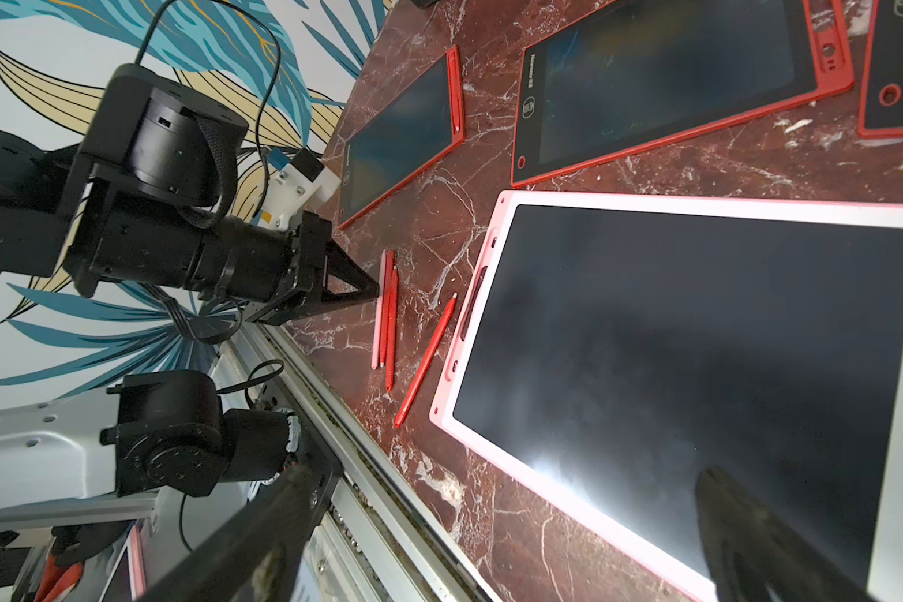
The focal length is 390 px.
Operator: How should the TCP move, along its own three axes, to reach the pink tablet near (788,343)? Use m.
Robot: right by 0.138 m / down by 0.028 m / forward by 0.091 m
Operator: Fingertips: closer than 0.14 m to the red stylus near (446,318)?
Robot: no
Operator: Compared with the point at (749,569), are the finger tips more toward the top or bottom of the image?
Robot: top
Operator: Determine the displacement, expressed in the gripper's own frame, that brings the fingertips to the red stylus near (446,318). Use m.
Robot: left by 0.049 m / down by 0.102 m / forward by 0.218 m
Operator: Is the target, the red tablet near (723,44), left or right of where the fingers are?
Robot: right
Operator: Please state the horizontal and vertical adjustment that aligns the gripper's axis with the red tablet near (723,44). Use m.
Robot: right by 0.145 m / up by 0.094 m
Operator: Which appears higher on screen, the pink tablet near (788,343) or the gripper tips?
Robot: the pink tablet near (788,343)
